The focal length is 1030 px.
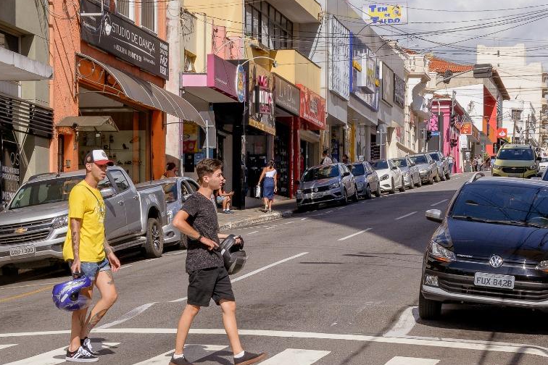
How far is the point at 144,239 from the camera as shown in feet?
66.4

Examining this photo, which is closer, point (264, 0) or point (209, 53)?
point (209, 53)

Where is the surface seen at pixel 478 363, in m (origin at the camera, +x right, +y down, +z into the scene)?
(1.96, 1.74, 9.75)

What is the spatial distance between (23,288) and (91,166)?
7.70 meters

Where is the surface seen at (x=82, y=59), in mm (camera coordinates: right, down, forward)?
(-4835, -3103, 26278)

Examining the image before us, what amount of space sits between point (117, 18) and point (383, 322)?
59.0 ft

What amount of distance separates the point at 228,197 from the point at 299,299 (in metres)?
19.7

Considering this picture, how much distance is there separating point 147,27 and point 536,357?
2279 centimetres

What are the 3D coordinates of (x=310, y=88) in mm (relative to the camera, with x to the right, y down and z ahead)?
(1728, -4419, 48351)

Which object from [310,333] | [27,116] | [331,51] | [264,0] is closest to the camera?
[310,333]

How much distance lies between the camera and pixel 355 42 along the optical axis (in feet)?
187

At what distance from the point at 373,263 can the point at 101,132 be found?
15153 mm

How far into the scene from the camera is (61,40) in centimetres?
2524

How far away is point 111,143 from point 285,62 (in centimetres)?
1560

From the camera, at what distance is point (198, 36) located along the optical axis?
117 feet

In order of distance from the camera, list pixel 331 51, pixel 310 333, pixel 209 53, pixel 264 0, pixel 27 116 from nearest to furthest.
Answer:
1. pixel 310 333
2. pixel 27 116
3. pixel 209 53
4. pixel 264 0
5. pixel 331 51

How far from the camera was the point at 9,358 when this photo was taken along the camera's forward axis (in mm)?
9894

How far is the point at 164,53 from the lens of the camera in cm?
3173

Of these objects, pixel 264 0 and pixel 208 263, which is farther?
pixel 264 0

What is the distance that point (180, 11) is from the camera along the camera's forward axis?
108 ft

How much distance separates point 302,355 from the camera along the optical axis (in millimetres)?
9861

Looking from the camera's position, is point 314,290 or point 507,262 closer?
point 507,262

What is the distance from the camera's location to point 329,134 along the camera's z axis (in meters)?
56.7
